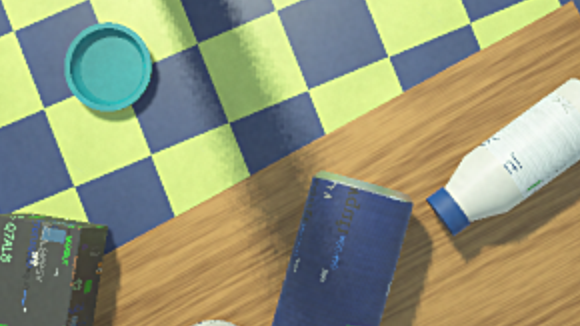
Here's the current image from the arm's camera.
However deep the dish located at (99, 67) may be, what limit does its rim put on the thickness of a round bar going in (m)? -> 0.05
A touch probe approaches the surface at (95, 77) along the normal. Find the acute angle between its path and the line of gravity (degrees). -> 1
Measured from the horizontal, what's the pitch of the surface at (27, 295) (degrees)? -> 0
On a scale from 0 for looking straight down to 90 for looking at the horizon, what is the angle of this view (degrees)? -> 7
